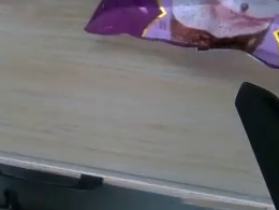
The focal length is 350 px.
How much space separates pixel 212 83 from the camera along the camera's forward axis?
266 mm

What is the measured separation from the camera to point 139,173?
25.0cm

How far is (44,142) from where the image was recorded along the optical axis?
25.0cm

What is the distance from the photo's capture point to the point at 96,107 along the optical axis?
25.8cm

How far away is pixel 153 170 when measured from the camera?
0.251 metres

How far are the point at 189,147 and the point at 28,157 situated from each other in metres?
0.116

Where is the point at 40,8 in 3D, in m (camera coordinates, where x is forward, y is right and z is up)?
(0.272, -0.079, 0.077)

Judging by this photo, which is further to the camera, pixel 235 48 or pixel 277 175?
pixel 235 48

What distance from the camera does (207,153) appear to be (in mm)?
256

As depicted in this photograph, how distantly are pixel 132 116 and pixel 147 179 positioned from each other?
45 mm

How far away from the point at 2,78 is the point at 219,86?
162mm

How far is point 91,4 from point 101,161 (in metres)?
0.122

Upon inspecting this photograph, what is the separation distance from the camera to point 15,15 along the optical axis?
0.270 metres

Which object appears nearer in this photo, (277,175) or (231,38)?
(277,175)

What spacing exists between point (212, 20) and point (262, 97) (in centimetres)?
13.2

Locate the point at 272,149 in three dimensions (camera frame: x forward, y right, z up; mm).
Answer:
(114, 39, -13)

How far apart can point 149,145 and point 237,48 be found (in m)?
0.090

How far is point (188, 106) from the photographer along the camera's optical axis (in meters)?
0.262

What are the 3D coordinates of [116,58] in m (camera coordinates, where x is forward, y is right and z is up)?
(0.267, -0.018, 0.035)

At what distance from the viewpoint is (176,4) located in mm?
236
